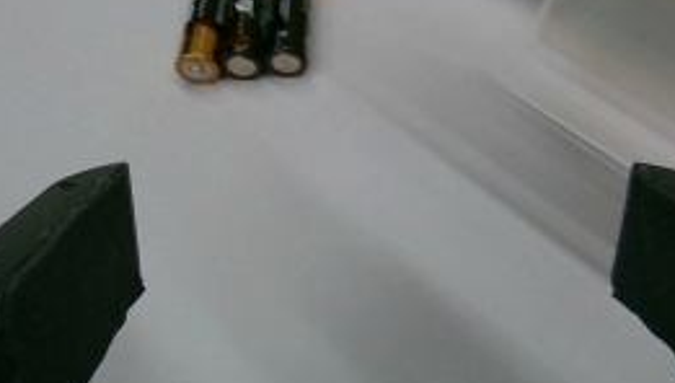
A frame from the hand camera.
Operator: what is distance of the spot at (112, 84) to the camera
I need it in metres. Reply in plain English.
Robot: The distance between the lens and the spot at (112, 84) is 0.182 metres.
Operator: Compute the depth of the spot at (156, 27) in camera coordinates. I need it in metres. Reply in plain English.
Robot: The camera is separated from the spot at (156, 27) by 0.194 metres.
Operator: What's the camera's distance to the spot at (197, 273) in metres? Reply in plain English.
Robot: From the viewpoint of this photo, the spot at (197, 273) is 0.150 metres away.
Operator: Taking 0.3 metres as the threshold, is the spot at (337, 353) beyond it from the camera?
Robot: no
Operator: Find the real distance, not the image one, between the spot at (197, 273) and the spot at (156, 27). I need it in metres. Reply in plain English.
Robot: The estimated distance from the spot at (156, 27) to the spot at (197, 273) is 0.095 metres.
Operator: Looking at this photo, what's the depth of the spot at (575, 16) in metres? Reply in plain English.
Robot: The picture puts the spot at (575, 16) at a depth of 0.191 metres.
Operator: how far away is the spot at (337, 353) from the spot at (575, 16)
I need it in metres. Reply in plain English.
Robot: The estimated distance from the spot at (337, 353) to the spot at (575, 16) is 0.139 metres.
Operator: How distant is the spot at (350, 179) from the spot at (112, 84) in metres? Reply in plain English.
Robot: The actual distance between the spot at (112, 84) and the spot at (350, 179) is close to 0.087 metres.
